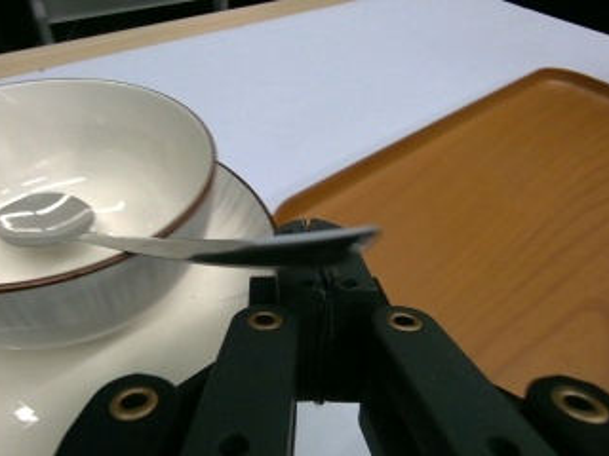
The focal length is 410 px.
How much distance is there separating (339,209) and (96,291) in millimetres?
156

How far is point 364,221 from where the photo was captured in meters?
0.238

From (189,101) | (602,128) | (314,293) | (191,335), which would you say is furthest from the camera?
(602,128)

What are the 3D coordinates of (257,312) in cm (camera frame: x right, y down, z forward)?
(-0.9, 1.5, 7.5)

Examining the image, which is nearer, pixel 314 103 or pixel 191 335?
pixel 191 335

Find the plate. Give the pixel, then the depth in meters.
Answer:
(238, 202), 0.196 meters

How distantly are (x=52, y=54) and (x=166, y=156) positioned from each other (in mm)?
309

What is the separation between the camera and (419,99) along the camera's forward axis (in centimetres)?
36.1

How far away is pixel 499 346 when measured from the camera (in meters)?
0.192

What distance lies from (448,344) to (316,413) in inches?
4.22

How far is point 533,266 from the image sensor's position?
0.231m

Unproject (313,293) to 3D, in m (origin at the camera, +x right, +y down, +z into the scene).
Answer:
(0.001, 0.013, 0.080)

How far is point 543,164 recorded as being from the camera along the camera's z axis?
30.6 cm

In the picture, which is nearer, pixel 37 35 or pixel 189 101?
pixel 189 101

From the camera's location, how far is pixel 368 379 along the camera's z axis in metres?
0.078

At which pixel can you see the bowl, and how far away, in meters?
[12, 160], 0.163 meters

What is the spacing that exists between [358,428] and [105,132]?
0.527 ft

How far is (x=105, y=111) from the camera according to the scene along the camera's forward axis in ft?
0.564

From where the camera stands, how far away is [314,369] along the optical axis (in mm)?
82

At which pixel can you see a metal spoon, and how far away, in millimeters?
(48,223), 163 millimeters
